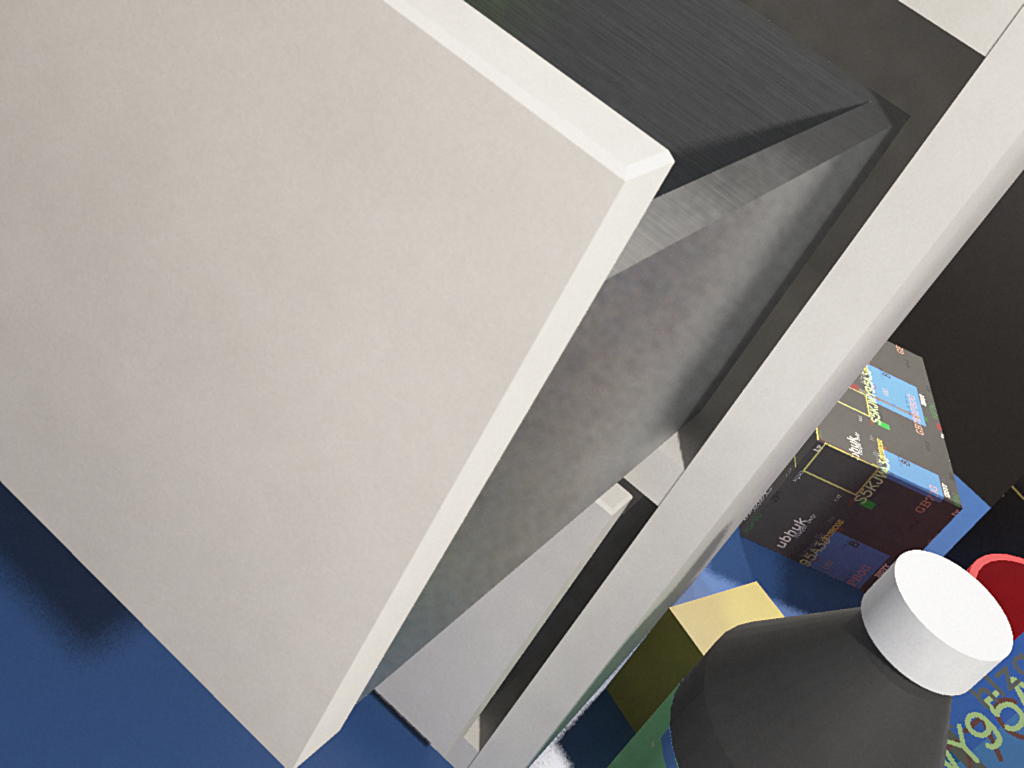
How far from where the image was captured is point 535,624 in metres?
0.32

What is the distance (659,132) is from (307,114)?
0.17 m

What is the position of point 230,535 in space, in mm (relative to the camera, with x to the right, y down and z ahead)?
(-42, 22, 171)

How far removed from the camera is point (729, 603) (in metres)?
0.42

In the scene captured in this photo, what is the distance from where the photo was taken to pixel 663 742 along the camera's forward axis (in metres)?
0.29

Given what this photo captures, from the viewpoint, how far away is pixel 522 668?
39.7 cm

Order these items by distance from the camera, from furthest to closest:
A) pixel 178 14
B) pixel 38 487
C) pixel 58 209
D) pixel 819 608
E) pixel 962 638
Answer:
1. pixel 819 608
2. pixel 962 638
3. pixel 38 487
4. pixel 58 209
5. pixel 178 14

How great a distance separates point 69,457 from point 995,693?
0.27 metres

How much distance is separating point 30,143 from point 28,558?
237 millimetres

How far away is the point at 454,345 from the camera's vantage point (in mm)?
136

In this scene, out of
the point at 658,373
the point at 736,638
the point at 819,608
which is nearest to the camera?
the point at 658,373

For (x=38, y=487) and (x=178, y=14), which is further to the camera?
(x=38, y=487)

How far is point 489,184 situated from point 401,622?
0.08m

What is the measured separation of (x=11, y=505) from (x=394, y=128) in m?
0.30

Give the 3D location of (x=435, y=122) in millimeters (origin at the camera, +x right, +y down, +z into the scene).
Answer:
(-8, -29, 128)

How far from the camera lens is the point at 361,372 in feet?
0.48

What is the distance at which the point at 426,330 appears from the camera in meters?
0.14

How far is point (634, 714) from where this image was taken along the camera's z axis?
0.42m

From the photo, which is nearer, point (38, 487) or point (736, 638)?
point (38, 487)

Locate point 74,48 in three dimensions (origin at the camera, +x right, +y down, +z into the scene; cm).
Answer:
(-5.9, -4.5, 15.5)

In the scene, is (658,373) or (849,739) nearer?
(658,373)

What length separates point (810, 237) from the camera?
0.865 ft

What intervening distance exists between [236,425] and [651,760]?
0.571 feet
